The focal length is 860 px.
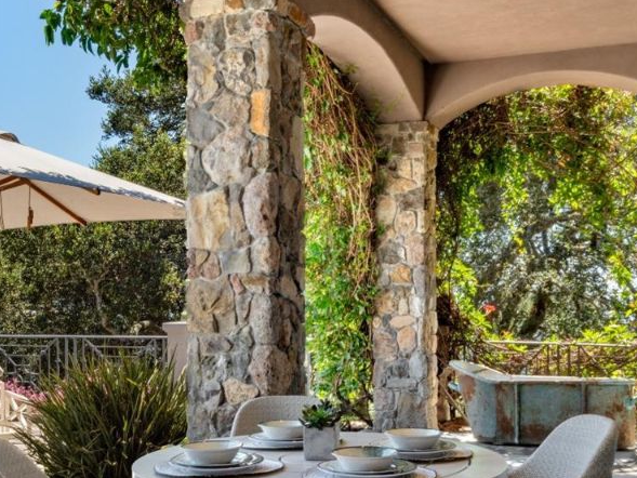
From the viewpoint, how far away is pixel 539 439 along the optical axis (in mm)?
6294

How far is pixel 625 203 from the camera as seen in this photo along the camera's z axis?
1060cm

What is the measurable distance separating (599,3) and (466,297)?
9.91ft

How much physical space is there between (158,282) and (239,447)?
36.6ft

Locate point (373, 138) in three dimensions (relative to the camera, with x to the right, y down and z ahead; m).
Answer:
(0.43, -0.78, 6.91)

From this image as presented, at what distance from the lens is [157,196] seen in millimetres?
4795

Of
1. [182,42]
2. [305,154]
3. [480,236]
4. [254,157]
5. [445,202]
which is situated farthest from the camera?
[480,236]

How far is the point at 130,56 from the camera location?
5009mm

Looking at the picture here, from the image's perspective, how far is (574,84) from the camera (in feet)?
23.6

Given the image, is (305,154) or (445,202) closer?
(305,154)

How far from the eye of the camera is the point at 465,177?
761 cm

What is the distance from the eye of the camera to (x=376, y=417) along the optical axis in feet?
22.1

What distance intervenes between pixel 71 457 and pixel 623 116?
6.17 metres

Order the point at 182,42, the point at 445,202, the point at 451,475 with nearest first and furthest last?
the point at 451,475 → the point at 182,42 → the point at 445,202

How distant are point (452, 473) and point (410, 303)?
4.70 m

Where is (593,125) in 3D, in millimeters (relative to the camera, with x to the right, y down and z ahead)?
(2355, -959, 7582)

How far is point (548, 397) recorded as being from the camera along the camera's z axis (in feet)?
20.7

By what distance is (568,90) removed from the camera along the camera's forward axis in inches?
304

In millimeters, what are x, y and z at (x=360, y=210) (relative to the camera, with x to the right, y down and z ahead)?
(326, -217, 6756)

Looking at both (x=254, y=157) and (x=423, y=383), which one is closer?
(x=254, y=157)

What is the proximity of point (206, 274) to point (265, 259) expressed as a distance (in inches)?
12.6

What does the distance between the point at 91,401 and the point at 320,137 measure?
2.76 m

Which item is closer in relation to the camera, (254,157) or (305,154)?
(254,157)
